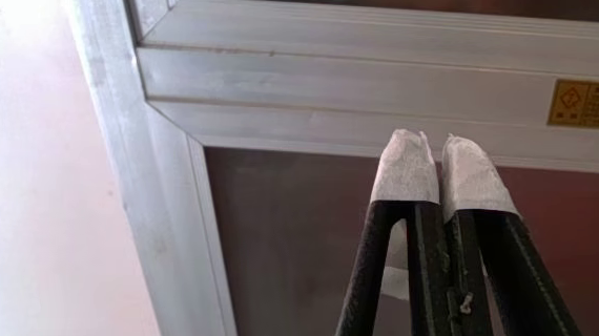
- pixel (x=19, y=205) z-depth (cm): 88.4
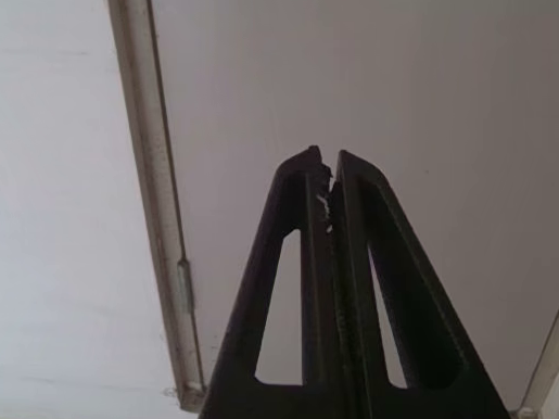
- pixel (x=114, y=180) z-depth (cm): 82.3
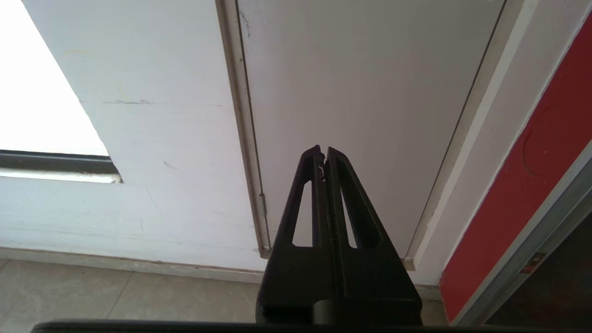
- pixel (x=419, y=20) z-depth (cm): 58.4
